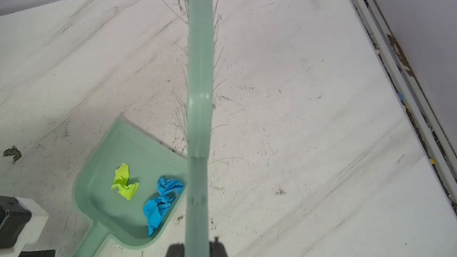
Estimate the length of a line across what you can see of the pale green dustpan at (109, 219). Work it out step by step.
Real size ≈ 12.6 cm
Opposite edges: (74, 198), (148, 244)
Apparent size = √((148 - 74)² + (244 - 198)²) = 87 px
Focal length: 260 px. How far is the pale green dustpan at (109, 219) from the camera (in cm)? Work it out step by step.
Distance from the camera = focal length · real size / apparent size = 260 · 12.6 / 87 = 37.7 cm
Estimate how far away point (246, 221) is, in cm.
33.4
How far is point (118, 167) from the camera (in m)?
0.377
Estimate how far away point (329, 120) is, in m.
0.365
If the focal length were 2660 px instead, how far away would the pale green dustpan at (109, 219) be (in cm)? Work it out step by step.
Distance from the camera = focal length · real size / apparent size = 2660 · 12.6 / 87 = 385.2 cm
